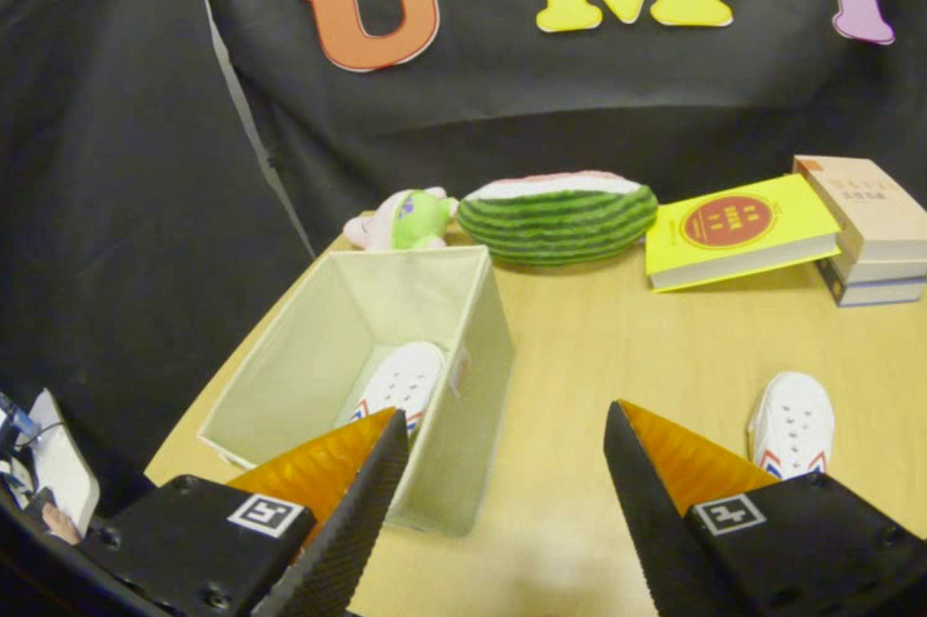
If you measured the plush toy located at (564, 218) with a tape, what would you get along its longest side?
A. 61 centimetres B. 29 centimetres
B
